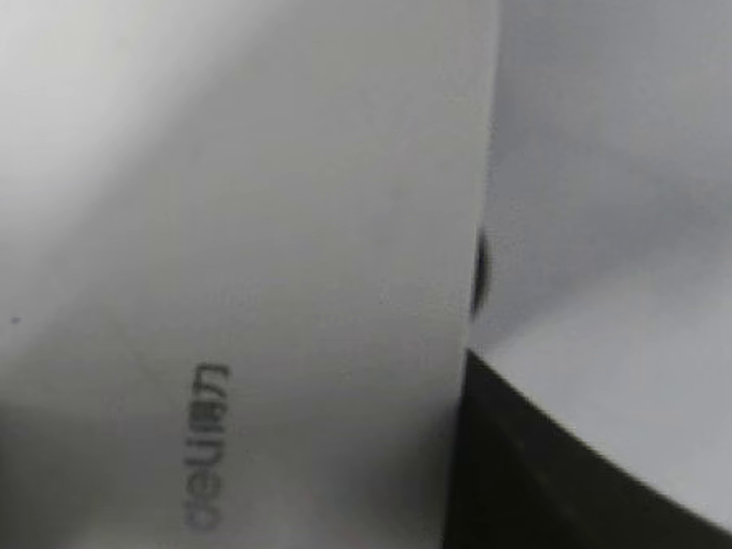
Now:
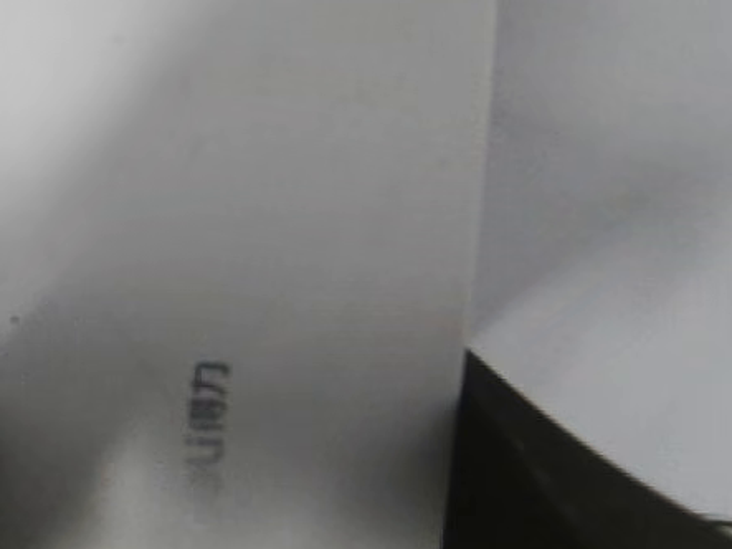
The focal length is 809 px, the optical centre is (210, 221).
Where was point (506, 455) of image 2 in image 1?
on the gripper
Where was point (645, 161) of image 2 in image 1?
out of view
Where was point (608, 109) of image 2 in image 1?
out of view
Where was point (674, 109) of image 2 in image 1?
out of view
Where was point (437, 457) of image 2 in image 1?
on the gripper
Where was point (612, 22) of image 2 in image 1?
out of view
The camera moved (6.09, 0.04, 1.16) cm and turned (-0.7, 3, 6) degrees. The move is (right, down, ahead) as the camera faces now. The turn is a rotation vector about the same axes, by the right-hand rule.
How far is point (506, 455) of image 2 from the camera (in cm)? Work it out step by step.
Same point in image 1: it moves with the camera, so can't triangulate
Estimated depth ≈ 8.7 cm
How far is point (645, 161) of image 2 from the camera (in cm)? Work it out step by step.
Same point in image 1: out of view, so can't triangulate
Estimated depth ≈ 15.0 cm
